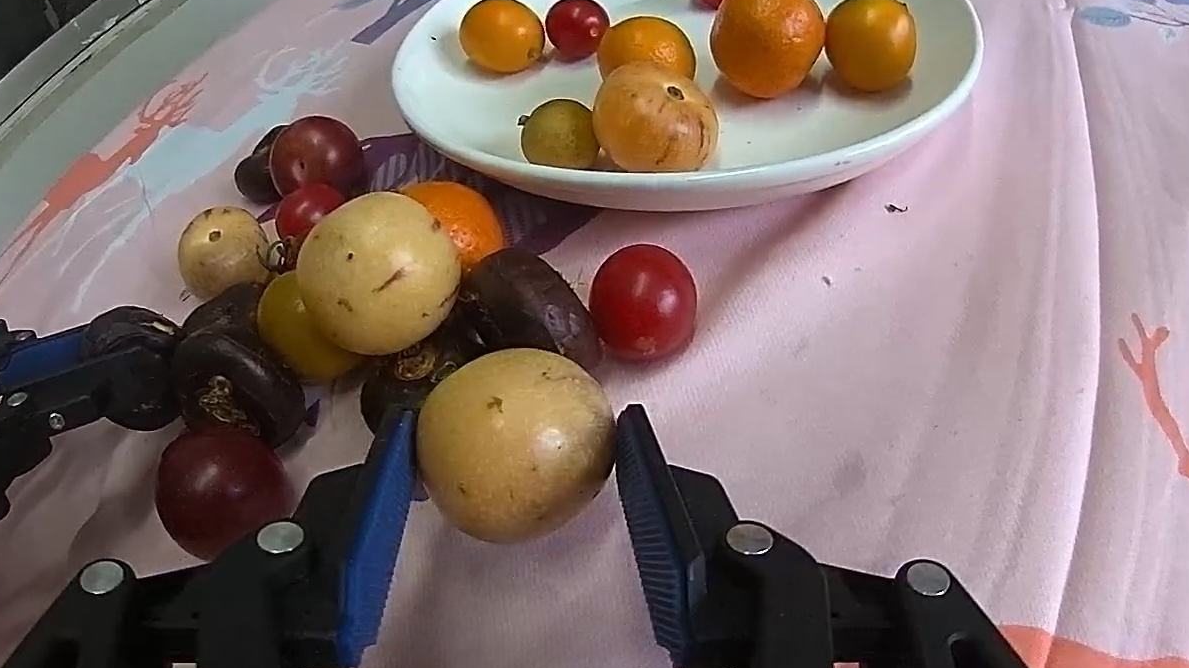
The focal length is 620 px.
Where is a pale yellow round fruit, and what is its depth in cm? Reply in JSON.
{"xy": [516, 431], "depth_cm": 10.7}
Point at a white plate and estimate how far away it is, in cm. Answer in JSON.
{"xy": [461, 106], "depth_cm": 25.5}
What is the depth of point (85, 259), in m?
0.298
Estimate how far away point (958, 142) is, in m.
0.182
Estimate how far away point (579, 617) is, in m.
0.119
